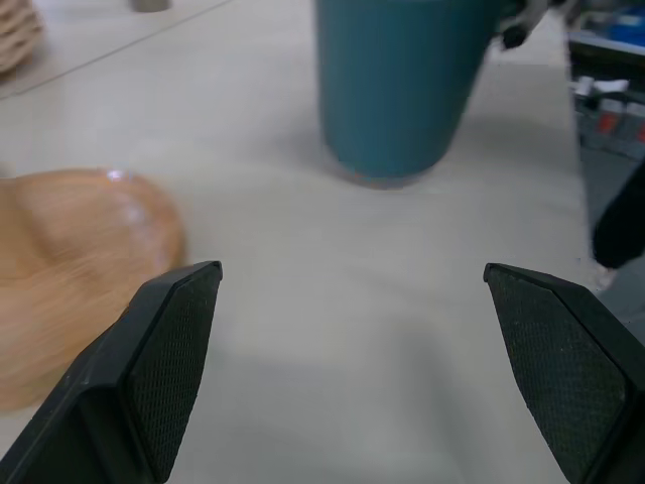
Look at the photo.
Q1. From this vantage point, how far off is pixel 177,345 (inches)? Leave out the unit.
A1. 2.9

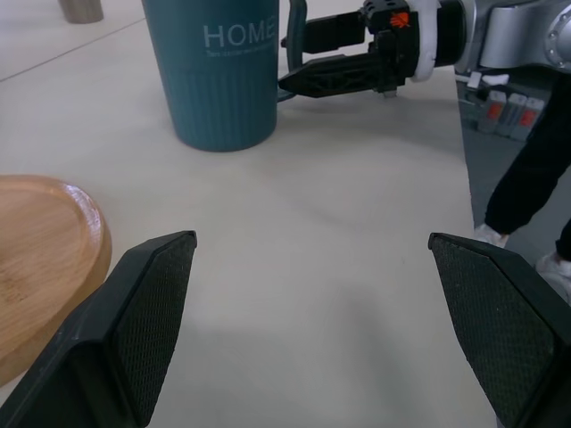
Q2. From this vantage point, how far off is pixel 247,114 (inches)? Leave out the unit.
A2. 8.5

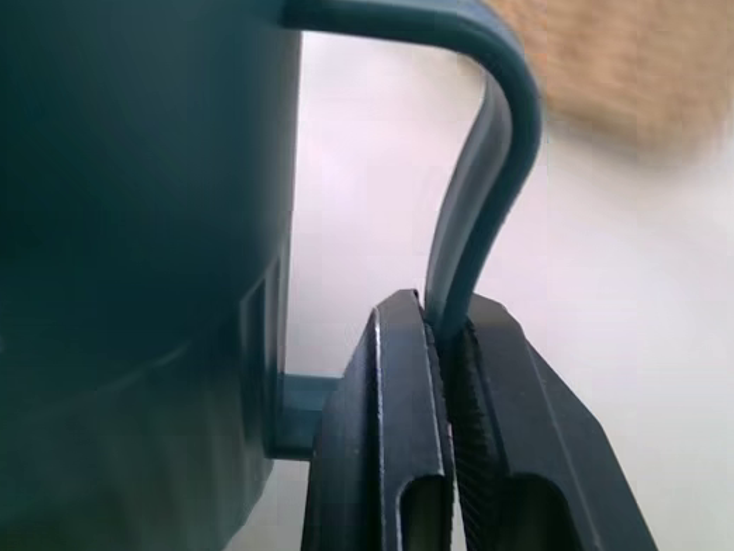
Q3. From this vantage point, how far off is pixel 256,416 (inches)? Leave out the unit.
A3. 3.4

